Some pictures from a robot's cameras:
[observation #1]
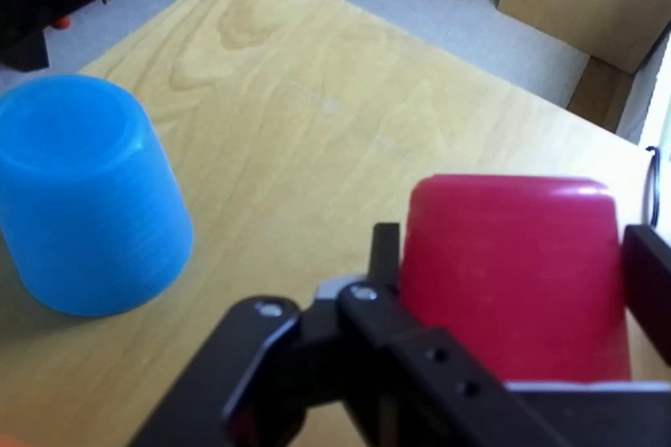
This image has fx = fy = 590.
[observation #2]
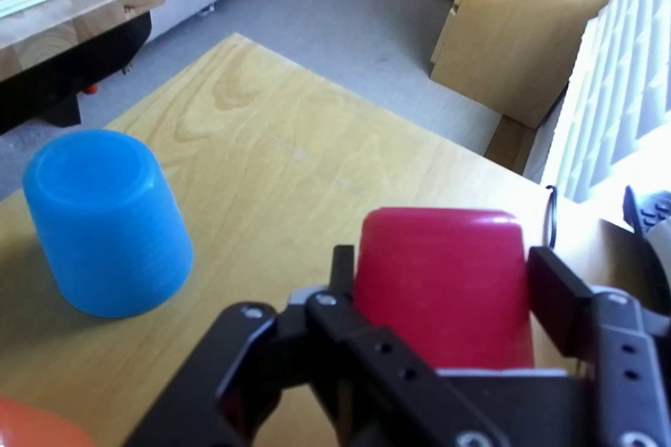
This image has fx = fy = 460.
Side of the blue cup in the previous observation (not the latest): left.
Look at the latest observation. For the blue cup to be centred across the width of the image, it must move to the right.
